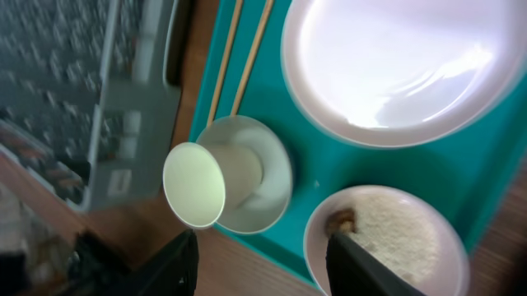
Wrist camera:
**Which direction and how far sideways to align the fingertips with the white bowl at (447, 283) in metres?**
0.144 right

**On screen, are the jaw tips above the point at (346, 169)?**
no

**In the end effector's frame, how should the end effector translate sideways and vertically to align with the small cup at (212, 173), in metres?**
0.043 left / 0.047 down

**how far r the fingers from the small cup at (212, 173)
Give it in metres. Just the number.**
0.146

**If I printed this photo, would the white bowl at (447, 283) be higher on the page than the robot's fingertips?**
no

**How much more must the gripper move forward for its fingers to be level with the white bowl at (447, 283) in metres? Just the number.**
0.072

